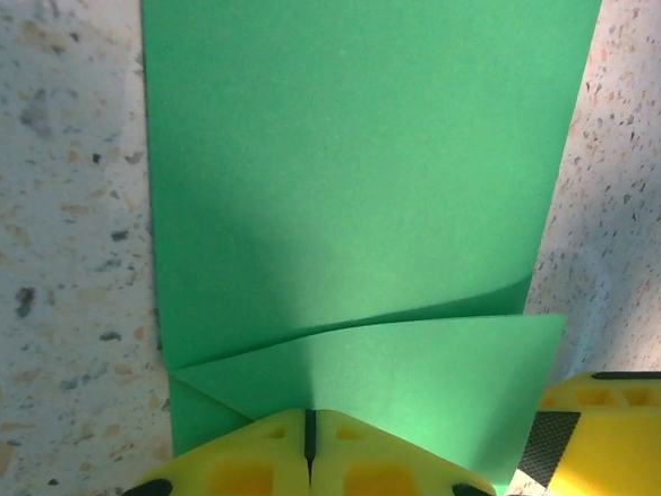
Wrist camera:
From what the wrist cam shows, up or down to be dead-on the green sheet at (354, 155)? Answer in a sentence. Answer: Go up to aim at the green sheet at (354, 155).
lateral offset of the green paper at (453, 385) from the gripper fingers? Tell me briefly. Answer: For the green paper at (453, 385): 3.5 cm right.
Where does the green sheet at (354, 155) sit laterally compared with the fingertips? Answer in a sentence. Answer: It comes to 0.7 cm right.
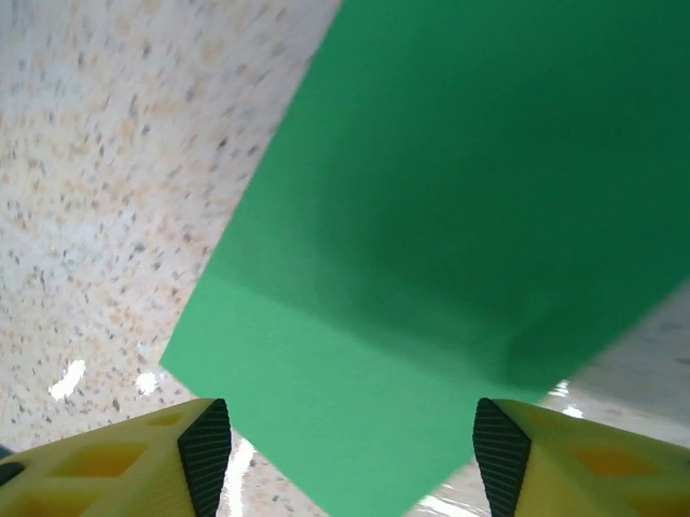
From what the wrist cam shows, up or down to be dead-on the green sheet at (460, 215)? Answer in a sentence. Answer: Go up to aim at the green sheet at (460, 215).
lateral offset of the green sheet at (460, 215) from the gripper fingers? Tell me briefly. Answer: For the green sheet at (460, 215): 2.5 cm right.
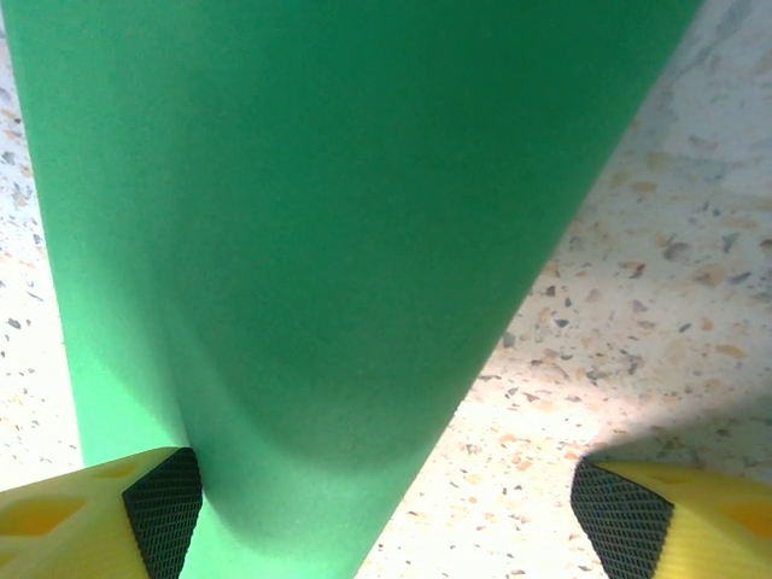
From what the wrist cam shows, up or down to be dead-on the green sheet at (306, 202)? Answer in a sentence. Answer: Go up to aim at the green sheet at (306, 202).
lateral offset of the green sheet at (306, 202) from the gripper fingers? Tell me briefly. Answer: For the green sheet at (306, 202): 1.4 cm left.
